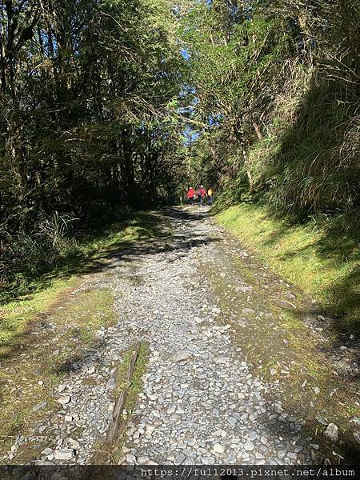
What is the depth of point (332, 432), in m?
2.852
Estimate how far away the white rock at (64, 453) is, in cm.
281.2
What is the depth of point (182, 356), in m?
4.238
